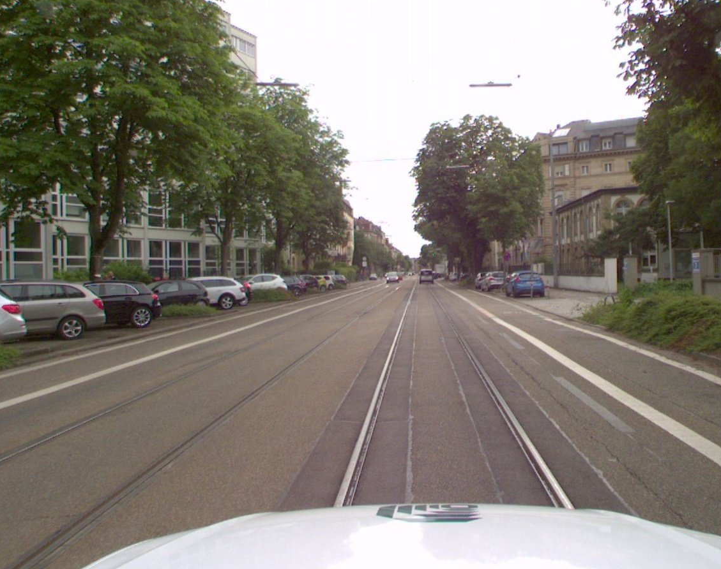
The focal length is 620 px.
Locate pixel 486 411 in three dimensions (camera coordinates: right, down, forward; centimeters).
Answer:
(139, 134, 656)

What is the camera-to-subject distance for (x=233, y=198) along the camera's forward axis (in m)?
32.6

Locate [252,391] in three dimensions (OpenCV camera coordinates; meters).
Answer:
(-1.34, 1.37, 8.26)

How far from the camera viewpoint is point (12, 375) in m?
10.9

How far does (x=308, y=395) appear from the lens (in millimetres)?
7850

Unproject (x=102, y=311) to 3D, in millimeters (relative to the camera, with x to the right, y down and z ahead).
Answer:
(-6544, 687, 16814)

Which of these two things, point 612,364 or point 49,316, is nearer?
point 612,364

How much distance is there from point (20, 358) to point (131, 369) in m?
3.34

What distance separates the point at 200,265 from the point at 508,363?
141 ft

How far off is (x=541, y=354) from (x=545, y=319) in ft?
28.3

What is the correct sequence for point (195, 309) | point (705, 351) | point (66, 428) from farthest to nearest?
point (195, 309)
point (705, 351)
point (66, 428)

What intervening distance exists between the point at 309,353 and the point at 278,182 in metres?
26.8

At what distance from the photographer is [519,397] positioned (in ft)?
23.8

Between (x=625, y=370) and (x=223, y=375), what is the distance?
606cm

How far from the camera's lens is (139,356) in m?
12.6

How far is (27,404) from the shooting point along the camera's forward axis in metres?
8.03

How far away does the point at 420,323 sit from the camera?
1764 centimetres

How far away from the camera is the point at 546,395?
23.8 feet

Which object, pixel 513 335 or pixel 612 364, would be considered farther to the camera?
pixel 513 335

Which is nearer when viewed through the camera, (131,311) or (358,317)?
(131,311)

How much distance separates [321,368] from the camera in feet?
32.5

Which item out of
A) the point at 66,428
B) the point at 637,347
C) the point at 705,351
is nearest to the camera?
the point at 66,428

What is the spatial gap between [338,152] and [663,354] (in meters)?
41.2
